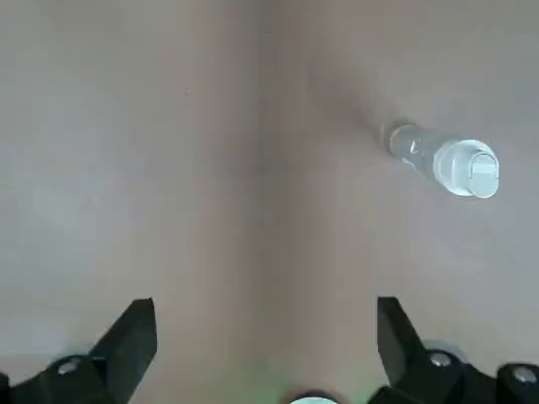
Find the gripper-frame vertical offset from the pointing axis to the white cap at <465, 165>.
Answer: 2.7 cm up
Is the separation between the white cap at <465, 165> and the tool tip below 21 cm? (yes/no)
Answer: no
